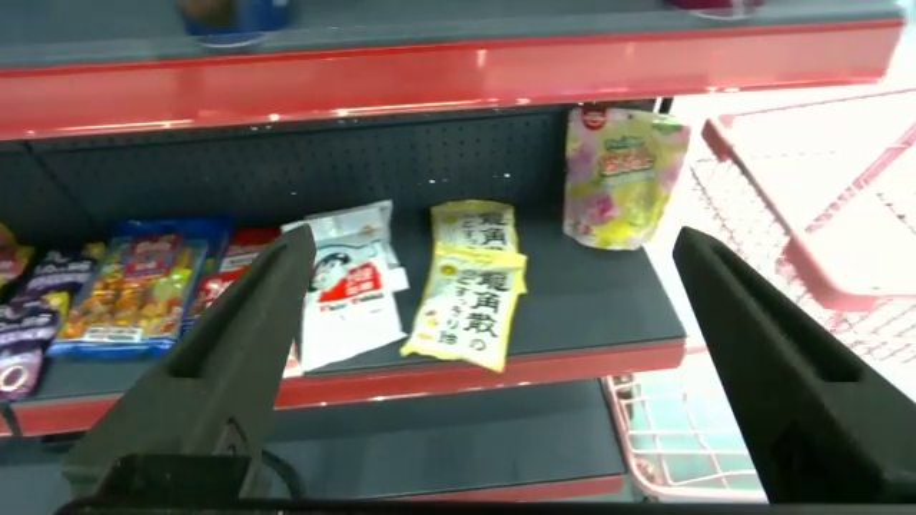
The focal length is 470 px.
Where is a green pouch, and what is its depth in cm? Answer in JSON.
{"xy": [623, 172], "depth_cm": 66.9}
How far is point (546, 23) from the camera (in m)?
0.292
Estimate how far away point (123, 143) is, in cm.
65.9
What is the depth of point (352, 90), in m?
0.299
